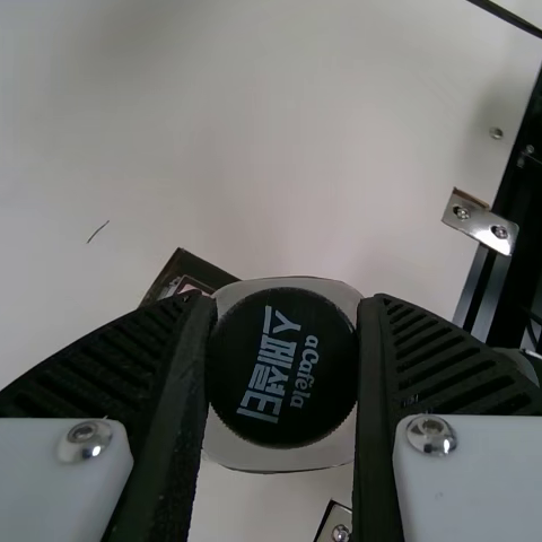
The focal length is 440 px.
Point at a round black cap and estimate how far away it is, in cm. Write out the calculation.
Location: (283, 347)
Opposite edges: (282, 288), (282, 447)
Size in the image = 447 - 288 = 159 px
Real size: about 3.8 cm
Distance from the camera = focal length * real size / size in the image = 440 * 3.8 / 159 = 10.5 cm
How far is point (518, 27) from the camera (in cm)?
46.4
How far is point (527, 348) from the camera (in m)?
0.371
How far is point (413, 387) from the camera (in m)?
0.085
